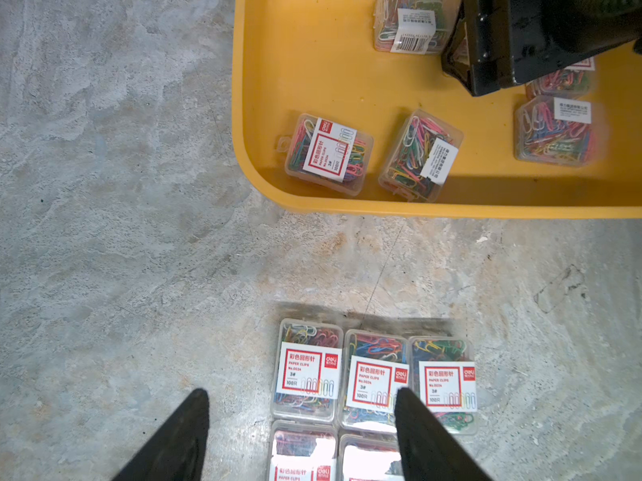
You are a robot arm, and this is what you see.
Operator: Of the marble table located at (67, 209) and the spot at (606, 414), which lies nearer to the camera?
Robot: the marble table located at (67, 209)
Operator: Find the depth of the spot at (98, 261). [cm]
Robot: 22.2 centimetres
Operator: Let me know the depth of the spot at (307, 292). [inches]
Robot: 9.6 inches
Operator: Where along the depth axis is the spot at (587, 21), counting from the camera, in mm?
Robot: 171 millimetres
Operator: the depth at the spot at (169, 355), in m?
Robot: 0.219 metres
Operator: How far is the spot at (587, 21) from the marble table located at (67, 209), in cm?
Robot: 39.5 centimetres
